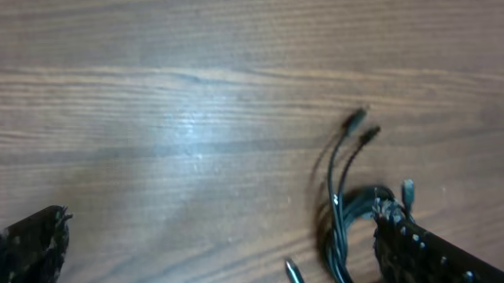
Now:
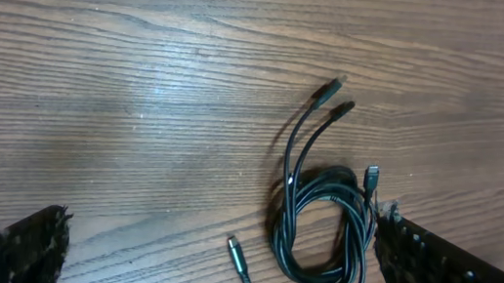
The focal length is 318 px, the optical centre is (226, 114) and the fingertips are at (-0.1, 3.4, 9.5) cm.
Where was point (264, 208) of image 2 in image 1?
[314, 231]
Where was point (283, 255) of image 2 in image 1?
[339, 272]
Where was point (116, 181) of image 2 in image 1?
[184, 216]
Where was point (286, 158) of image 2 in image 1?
[329, 183]
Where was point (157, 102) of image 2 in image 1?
[212, 144]
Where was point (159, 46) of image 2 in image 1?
[209, 96]
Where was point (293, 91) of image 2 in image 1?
[325, 122]
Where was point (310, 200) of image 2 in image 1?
[354, 219]
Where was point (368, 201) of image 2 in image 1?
[409, 216]
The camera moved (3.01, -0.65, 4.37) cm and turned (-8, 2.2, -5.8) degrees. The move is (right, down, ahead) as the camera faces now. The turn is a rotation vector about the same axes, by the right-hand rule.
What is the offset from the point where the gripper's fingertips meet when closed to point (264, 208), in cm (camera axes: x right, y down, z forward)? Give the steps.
Match in image 1: (314, 231)
Lens distortion: small
With the camera's turn undone = (314, 231) rotated by (8, -2.2, 5.8) degrees = (288, 189)
Shift in x = 288 - 264 = 24 px
Pixels from centre = 288 - 226 = 62 px
Depth = (focal length * move right - pixels from centre * move ahead) / shift = (318 * 3.01 - 62 * 4.37) / 24 = (957.18 - 270.94) / 24 = 686.24 / 24 = 28.6 cm
Right of the camera = (x - centre x) * depth / focal length = (264 - 226) * 28.6 / 318 = 3.4 cm
Down from the camera = (y - centre y) * depth / focal length = (208 - 114) * 28.6 / 318 = 8.5 cm
From the fingertips = (right, down, depth) - fingertips = (3.4, 8.5, 28.6) - (-0.1, 3.4, 9.5) = (3.5, 5.1, 19.1) cm
Between the fingers? no
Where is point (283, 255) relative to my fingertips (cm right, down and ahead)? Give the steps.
Match in image 1: (339, 272)
Lens distortion: small
With the camera's turn undone = (339, 272) rotated by (8, -2.2, 5.8) degrees = (306, 228)
Shift in y = 228 - 255 = -27 px
Pixels from centre = 228 - 114 = 114 px
Depth = (focal length * move down - pixels from centre * move ahead) / shift = (318 * (-0.65) - 114 * 4.37) / (-27) = (-206.7 - 498.18) / (-27) = -704.88 / (-27) = 26.1 cm
Right of the camera = (x - centre x) * depth / focal length = (283 - 226) * 26.1 / 318 = 4.7 cm
Down from the camera = (y - centre y) * depth / focal length = (255 - 114) * 26.1 / 318 = 11.6 cm
From the fingertips = (right, down, depth) - fingertips = (4.7, 11.6, 26.1) - (-0.1, 3.4, 9.5) = (4.8, 8.2, 16.6) cm
Between the fingers? no
